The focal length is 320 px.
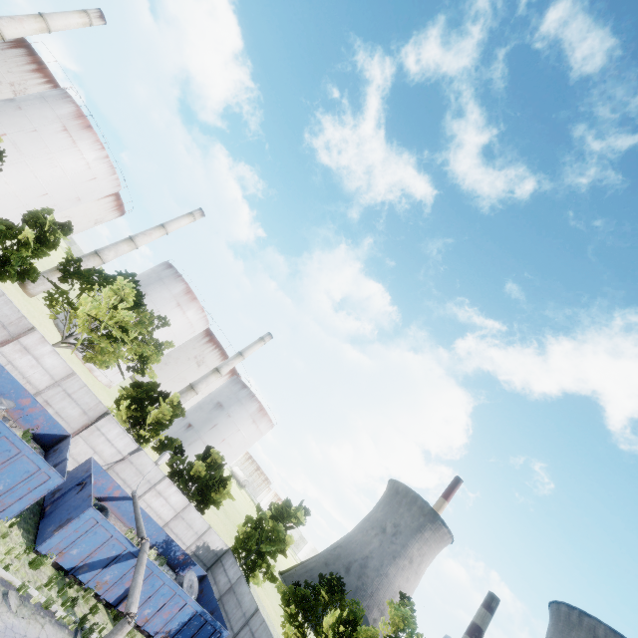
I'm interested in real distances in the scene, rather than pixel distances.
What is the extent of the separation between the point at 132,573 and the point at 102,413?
882 centimetres

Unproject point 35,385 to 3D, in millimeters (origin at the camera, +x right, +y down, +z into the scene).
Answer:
(-15350, 3588, 17266)

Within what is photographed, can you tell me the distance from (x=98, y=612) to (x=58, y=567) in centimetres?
249

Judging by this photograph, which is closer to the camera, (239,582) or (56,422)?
(56,422)

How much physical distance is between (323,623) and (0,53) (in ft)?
344

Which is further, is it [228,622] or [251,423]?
[251,423]

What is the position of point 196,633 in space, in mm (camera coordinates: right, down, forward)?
(-6394, 16468, 16703)

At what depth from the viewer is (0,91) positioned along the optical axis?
2415 inches

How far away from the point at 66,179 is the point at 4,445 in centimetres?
4214

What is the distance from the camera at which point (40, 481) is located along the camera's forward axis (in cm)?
1230

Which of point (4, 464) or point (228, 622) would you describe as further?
point (228, 622)

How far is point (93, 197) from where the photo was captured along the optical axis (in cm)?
4559

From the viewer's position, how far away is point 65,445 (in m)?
15.4

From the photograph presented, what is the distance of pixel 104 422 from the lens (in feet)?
62.8

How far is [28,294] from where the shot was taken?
131ft

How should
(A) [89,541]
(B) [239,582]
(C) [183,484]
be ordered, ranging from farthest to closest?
(C) [183,484]
(B) [239,582]
(A) [89,541]

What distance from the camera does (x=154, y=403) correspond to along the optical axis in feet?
74.7

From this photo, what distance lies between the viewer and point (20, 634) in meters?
9.78

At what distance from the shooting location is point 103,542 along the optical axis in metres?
13.7

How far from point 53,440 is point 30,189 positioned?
38.4 m

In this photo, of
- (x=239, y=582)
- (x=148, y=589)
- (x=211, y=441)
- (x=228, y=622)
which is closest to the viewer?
(x=148, y=589)

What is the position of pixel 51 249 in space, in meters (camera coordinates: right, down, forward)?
(-17.23, -4.46, 20.53)

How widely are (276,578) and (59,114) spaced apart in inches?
2170
